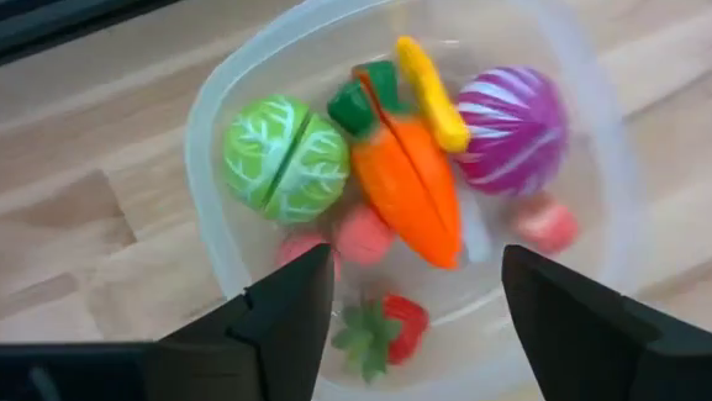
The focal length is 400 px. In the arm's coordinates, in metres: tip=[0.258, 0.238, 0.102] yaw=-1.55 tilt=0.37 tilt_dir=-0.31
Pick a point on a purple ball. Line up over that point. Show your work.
Purple ball: pixel (510, 126)
Where the gripper would land: (389, 235)
Offset right in the image ~ 0.047 m
Offset up in the image ~ 0.045 m
Image right, in the arm's axes = (cos(yaw), sin(yaw)) = (cos(-1.55), sin(-1.55)) = (0.021, -1.000)
Image up, in the arm's axes = (-sin(yaw), cos(yaw)) = (1.000, 0.021)
Move = offset right * image right + offset up * image up = 0.047 * (0.021, -1.000) + 0.045 * (1.000, 0.021) = (0.046, -0.046) m
Target = tip + move = (0.258, 0.238) + (0.046, -0.046) = (0.304, 0.192) m
Distance to move = sqrt(0.046**2 + (-0.046)**2) = 0.065 m
Lined up already (within 0.02 m)? 0.065 >= 0.02, so no
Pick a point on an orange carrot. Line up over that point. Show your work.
Orange carrot: pixel (412, 181)
Where the gripper would land: (389, 235)
Offset right in the image ~ 0.007 m
Offset up in the image ~ 0.023 m
Image right, in the arm's axes = (cos(yaw), sin(yaw)) = (cos(-1.55), sin(-1.55)) = (0.021, -1.000)
Image up, in the arm's axes = (-sin(yaw), cos(yaw)) = (1.000, 0.021)
Move = offset right * image right + offset up * image up = 0.007 * (0.021, -1.000) + 0.023 * (1.000, 0.021) = (0.023, -0.007) m
Target = tip + move = (0.258, 0.238) + (0.023, -0.007) = (0.281, 0.231) m
Distance to move = sqrt(0.023**2 + (-0.007)**2) = 0.024 m
Lined up already (within 0.02 m)? 0.024 >= 0.02, so no
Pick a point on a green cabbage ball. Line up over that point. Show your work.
Green cabbage ball: pixel (281, 157)
Where the gripper would land: (389, 235)
Offset right in the image ~ -0.042 m
Offset up in the image ~ 0.032 m
Image right, in the arm's axes = (cos(yaw), sin(yaw)) = (cos(-1.55), sin(-1.55)) = (0.021, -1.000)
Image up, in the arm's axes = (-sin(yaw), cos(yaw)) = (1.000, 0.021)
Move = offset right * image right + offset up * image up = -0.042 * (0.021, -1.000) + 0.032 * (1.000, 0.021) = (0.031, 0.043) m
Target = tip + move = (0.258, 0.238) + (0.031, 0.043) = (0.289, 0.281) m
Distance to move = sqrt(0.031**2 + 0.043**2) = 0.053 m
Lined up already (within 0.02 m)? 0.053 >= 0.02, so no
